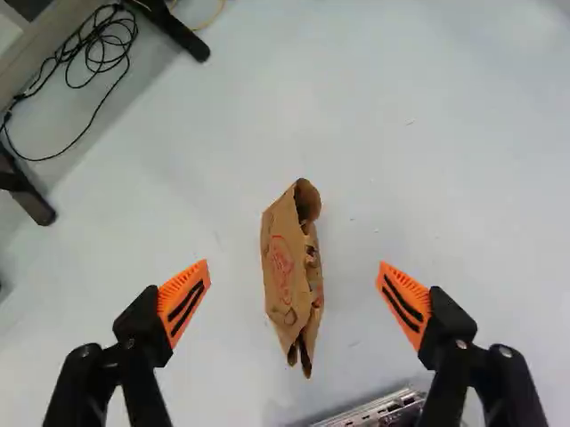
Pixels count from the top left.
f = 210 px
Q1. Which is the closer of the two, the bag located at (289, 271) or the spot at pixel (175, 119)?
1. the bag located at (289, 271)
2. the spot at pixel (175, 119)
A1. 1

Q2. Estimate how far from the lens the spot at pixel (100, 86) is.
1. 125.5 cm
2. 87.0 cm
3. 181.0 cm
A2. 2

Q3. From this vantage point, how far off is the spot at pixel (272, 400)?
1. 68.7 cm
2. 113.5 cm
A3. 1

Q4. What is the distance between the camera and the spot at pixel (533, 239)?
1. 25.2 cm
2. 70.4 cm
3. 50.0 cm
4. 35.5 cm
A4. 2

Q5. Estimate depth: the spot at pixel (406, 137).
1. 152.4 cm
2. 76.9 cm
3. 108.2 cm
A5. 2

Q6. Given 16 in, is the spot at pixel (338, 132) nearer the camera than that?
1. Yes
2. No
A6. 2

